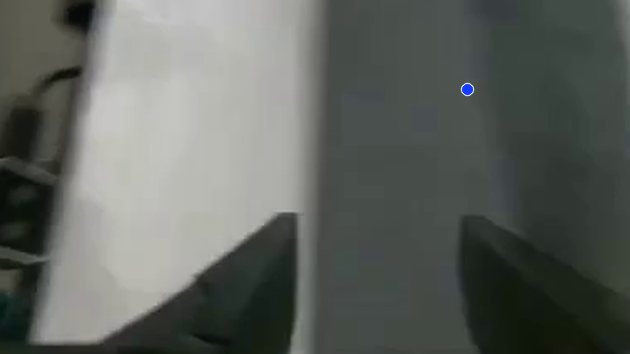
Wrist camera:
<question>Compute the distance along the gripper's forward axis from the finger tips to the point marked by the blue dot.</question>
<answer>About 4.7 in</answer>
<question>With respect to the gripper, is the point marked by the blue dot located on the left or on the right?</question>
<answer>Right</answer>
